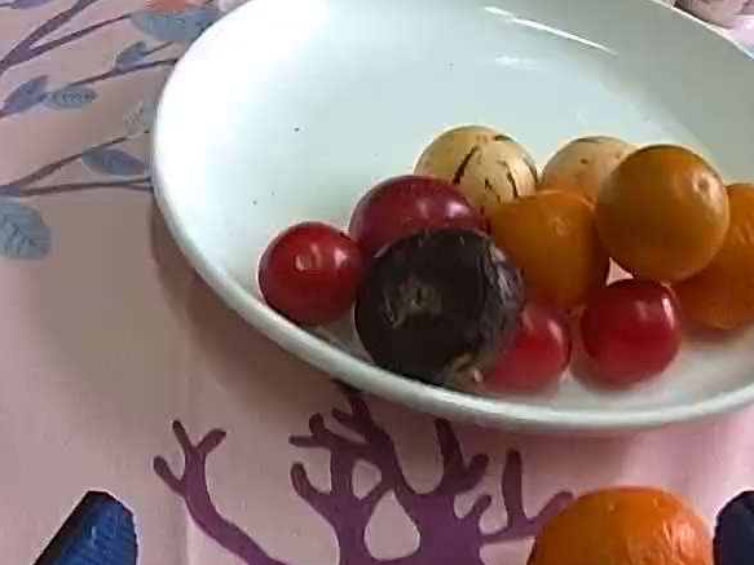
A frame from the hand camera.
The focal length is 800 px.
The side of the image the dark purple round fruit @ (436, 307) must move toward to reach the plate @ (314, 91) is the left.
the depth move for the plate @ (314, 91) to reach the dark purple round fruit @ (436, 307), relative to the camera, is closer
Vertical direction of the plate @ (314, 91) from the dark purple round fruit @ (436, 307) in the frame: up
